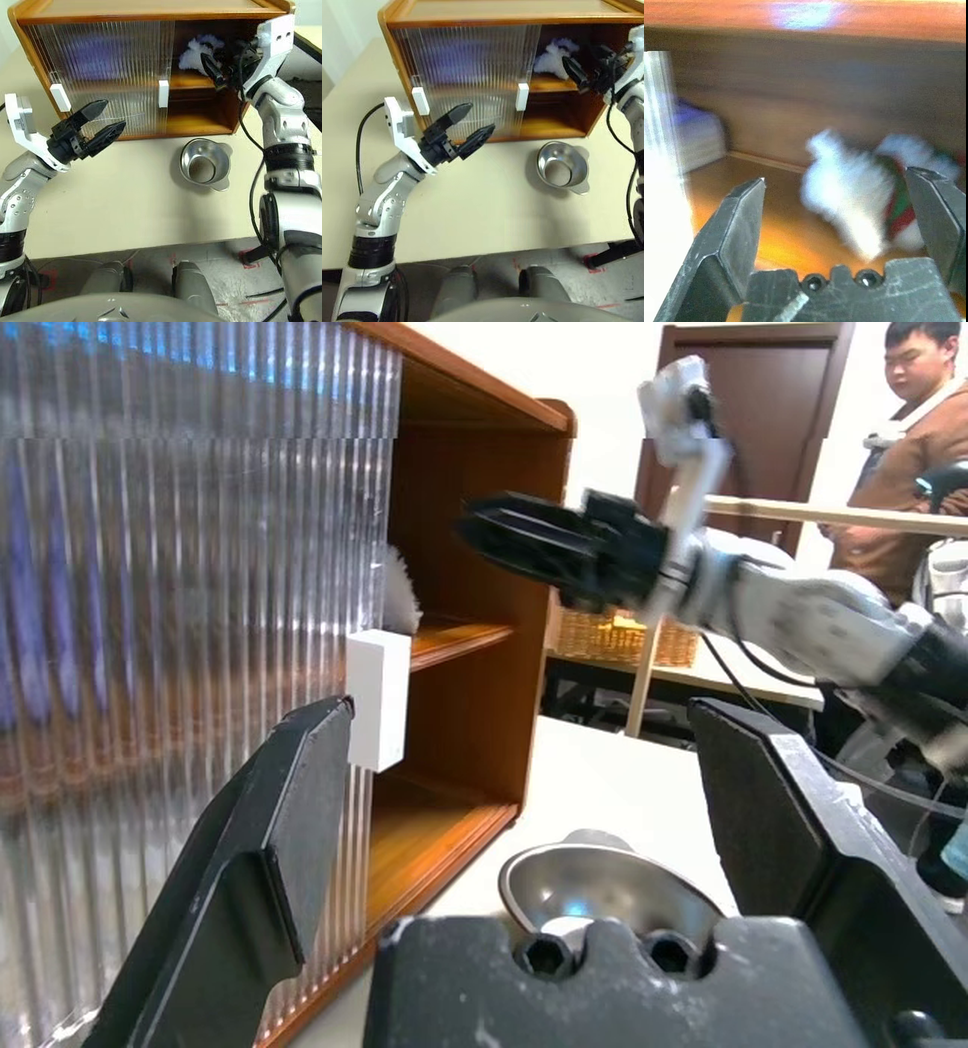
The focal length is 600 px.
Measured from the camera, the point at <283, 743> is 8 centimetres away.
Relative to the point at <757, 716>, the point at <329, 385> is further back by 12 centimetres.
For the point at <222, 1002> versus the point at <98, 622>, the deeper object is the point at <98, 622>.
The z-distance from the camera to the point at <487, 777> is 55 centimetres.
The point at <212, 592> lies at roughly 20 centimetres from the camera.
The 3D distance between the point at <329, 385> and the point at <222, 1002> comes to 21 centimetres.
